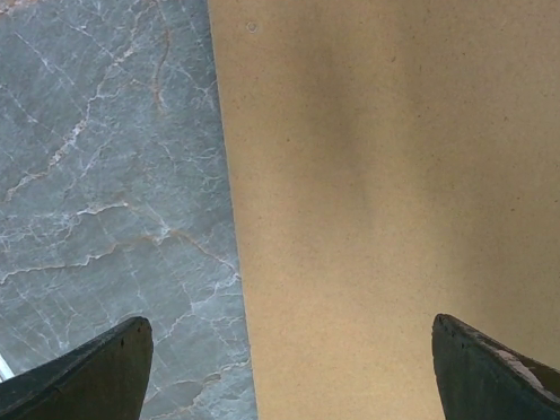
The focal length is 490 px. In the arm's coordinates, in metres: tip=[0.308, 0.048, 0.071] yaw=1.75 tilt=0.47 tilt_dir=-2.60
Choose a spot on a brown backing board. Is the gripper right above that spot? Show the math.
Brown backing board: pixel (496, 145)
Spot straight below the gripper: (315, 249)
Gap right in the image ≈ 0.063 m
Gap up in the image ≈ 0.044 m
Image right, in the arm's axes = (cos(yaw), sin(yaw)) = (cos(1.75), sin(1.75)) = (-0.178, 0.984)
Image up, in the arm's axes = (-sin(yaw), cos(yaw)) = (-0.984, -0.178)
Move = gap right × image right + gap up × image up = 0.063 × (-0.178, 0.984) + 0.044 × (-0.984, -0.178) = (-0.055, 0.054) m
New position = tip + move = (0.308, 0.048) + (-0.055, 0.054) = (0.253, 0.102) m
Length of the move = √((-0.055)² + 0.054²) = 0.077 m
Lined up (within 0.02 m)? 0.077 ≥ 0.02, so no
